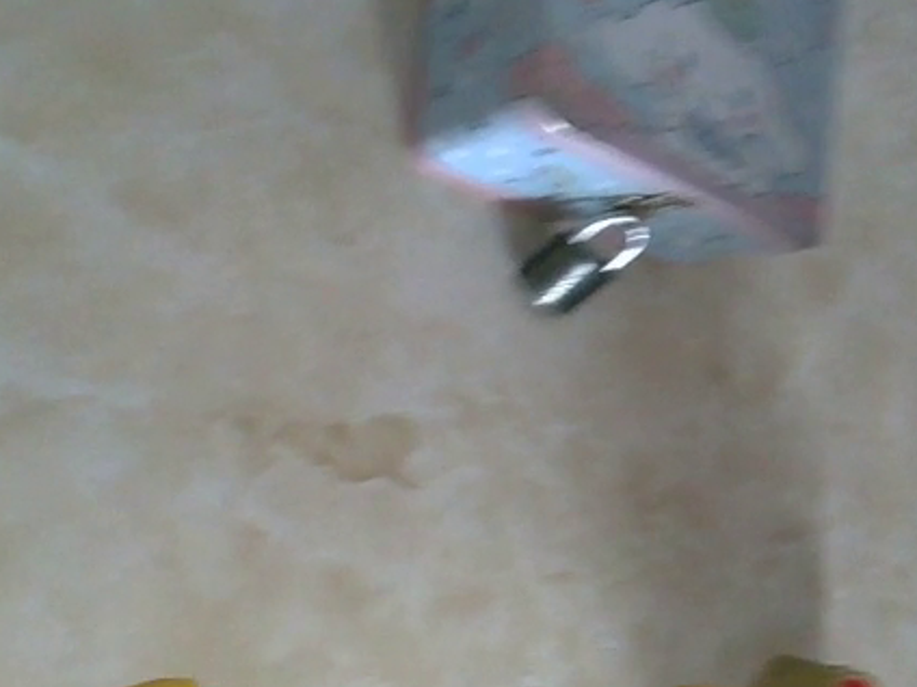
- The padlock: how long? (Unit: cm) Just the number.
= 5.3
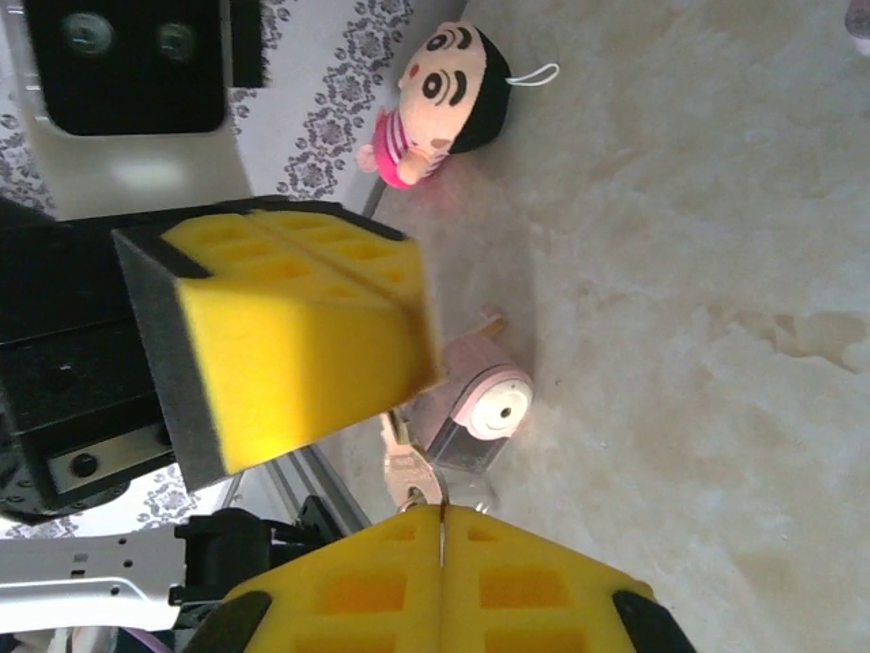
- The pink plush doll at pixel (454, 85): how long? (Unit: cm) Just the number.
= 16.1
